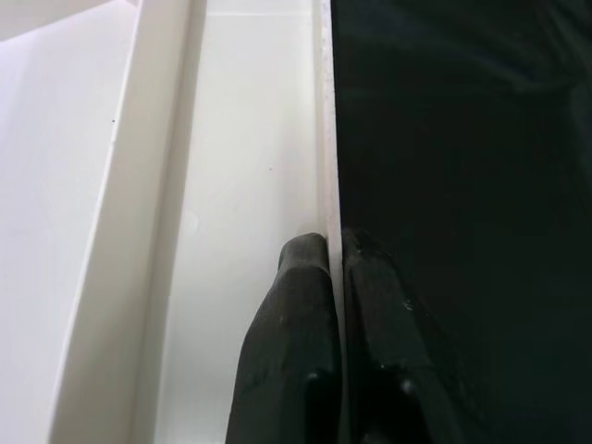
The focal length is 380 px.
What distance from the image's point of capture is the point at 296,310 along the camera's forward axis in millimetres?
63

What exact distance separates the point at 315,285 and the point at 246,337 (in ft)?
0.050

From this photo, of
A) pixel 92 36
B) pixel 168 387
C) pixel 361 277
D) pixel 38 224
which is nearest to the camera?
pixel 361 277

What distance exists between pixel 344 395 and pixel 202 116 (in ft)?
0.395

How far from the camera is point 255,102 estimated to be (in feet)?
0.499

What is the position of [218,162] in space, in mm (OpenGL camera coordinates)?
(-31, 21, -139)

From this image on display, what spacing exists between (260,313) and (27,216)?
0.123 m

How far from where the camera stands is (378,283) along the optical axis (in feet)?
0.227

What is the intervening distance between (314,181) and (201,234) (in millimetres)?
42

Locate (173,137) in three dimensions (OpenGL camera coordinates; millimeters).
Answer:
(-51, 32, -147)

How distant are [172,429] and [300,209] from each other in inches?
2.93

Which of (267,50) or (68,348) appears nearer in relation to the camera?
(68,348)

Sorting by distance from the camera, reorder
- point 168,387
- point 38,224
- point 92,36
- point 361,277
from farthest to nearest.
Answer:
point 92,36 → point 38,224 → point 168,387 → point 361,277

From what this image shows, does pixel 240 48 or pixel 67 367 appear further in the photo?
pixel 240 48

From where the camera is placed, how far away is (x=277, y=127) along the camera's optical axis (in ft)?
0.476

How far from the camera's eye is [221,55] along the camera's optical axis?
16.5cm

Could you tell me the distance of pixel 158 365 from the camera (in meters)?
0.108

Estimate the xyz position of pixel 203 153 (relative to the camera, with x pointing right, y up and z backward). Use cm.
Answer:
(-3.7, 2.5, -14.1)

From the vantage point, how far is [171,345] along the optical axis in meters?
0.111

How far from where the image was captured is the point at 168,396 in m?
0.105

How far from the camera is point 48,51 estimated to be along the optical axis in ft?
0.604

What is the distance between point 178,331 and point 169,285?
0.015 meters

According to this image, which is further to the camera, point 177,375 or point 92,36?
point 92,36
